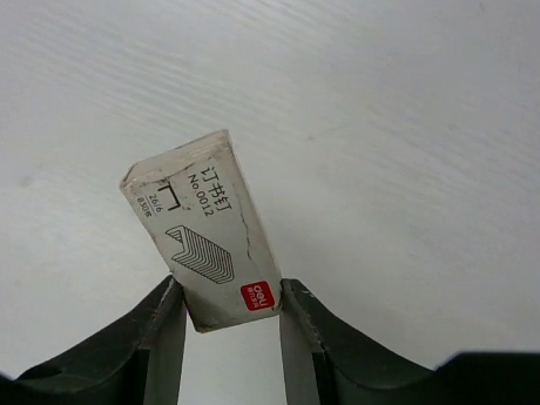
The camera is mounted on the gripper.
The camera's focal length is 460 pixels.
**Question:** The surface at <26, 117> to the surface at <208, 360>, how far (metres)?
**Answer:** About 0.165 m.

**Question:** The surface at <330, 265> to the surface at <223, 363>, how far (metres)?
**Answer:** About 0.082 m.

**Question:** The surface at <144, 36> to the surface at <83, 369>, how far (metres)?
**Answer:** About 0.191 m.

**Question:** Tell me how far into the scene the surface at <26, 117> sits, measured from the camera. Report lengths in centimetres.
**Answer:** About 23.8 cm.

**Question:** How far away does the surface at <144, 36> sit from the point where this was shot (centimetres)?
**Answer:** About 22.5 cm.

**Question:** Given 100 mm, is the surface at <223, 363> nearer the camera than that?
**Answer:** No.

